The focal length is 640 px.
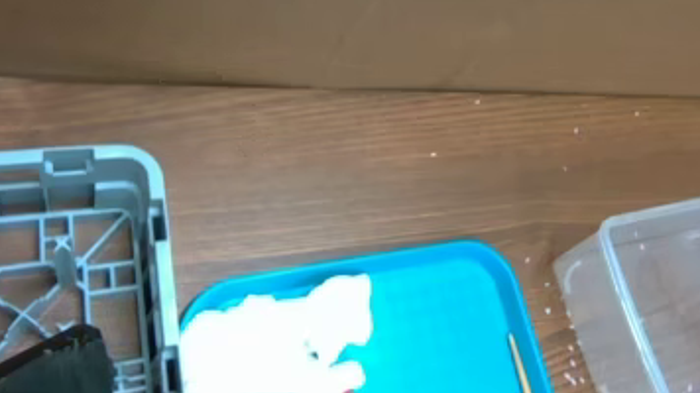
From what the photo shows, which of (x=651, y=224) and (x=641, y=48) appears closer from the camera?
(x=651, y=224)

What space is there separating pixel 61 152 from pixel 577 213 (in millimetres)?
497

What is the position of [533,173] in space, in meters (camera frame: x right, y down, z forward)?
(0.200, -0.024, 0.677)

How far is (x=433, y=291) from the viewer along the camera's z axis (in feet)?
1.924

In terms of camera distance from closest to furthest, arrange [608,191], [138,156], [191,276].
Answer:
[138,156]
[191,276]
[608,191]

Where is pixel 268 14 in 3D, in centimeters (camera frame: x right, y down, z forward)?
(-6.3, -14.3, 50.0)

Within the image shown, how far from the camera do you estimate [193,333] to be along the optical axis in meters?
0.495

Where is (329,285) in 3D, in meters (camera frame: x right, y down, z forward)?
(-0.015, 0.071, 0.532)

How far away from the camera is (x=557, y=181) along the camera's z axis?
0.683 metres

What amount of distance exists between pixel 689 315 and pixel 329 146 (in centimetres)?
42.8

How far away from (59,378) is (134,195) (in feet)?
1.358

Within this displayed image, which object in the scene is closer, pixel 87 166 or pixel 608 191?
pixel 87 166

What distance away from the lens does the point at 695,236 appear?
2.336 feet

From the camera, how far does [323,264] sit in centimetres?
54.9

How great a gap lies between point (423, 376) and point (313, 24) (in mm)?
309

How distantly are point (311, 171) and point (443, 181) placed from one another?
13.5cm

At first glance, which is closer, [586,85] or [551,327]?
[551,327]

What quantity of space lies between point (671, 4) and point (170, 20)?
451 mm

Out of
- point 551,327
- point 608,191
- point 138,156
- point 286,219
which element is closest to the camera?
point 138,156

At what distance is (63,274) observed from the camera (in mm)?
478

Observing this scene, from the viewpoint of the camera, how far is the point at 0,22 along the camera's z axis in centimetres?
47.1

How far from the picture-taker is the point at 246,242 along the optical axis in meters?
0.555

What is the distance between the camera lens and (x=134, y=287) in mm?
496
